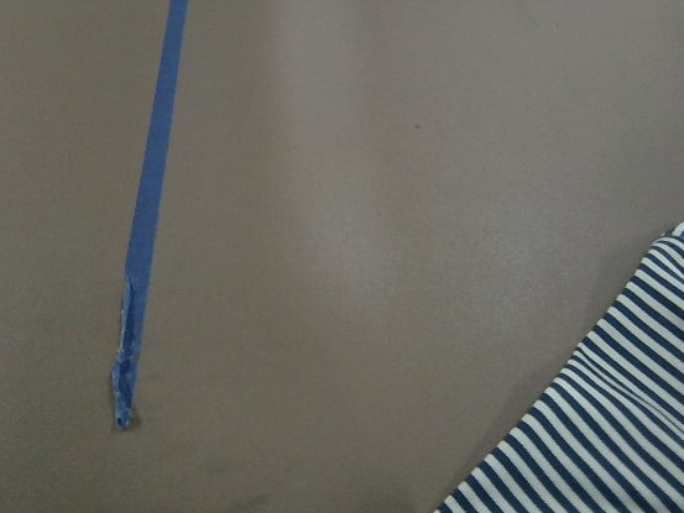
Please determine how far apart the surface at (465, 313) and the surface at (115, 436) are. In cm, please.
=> 13.1 centimeters
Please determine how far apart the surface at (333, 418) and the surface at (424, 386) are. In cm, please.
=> 3.4 centimeters
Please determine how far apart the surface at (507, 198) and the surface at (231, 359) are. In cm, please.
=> 13.8 centimeters
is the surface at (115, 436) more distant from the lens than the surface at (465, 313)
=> Nope
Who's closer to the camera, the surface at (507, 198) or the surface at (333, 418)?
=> The surface at (333, 418)
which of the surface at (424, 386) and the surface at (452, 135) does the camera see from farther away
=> The surface at (452, 135)
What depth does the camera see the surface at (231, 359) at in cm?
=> 20.5 centimeters
